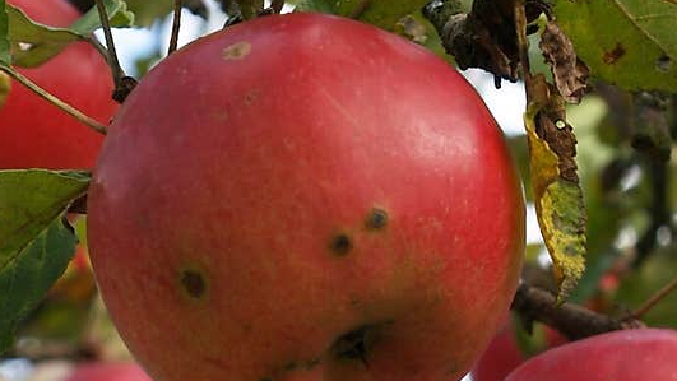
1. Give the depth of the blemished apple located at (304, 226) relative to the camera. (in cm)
42.4 cm
